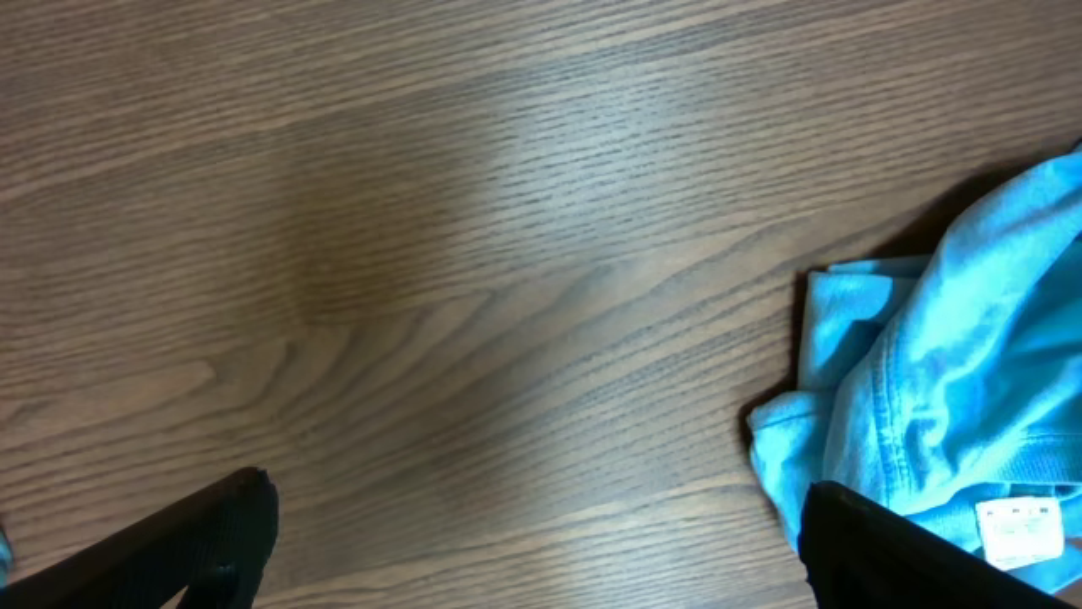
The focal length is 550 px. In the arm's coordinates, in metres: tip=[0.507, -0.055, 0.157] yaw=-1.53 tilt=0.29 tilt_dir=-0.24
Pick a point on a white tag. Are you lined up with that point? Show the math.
White tag: pixel (1020, 521)
Going straight down, the gripper lands at: (511, 318)
Error right in the image ≈ 0.253 m
Error up in the image ≈ -0.100 m
Image right, in the arm's axes = (cos(yaw), sin(yaw)) = (cos(-1.53), sin(-1.53)) = (0.041, -0.999)
Image up, in the arm's axes = (-sin(yaw), cos(yaw)) = (0.999, 0.041)
Move = error right × image right + error up × image up = 0.253 × (0.041, -0.999) + (-0.100) × (0.999, 0.041) = (-0.090, -0.257) m
New position = tip + move = (0.507, -0.055) + (-0.090, -0.257) = (0.417, -0.312) m
Distance to move = √((-0.090)² + (-0.257)²) = 0.272 m
Lined up (within 0.02 m)? 0.272 ≥ 0.02, so no
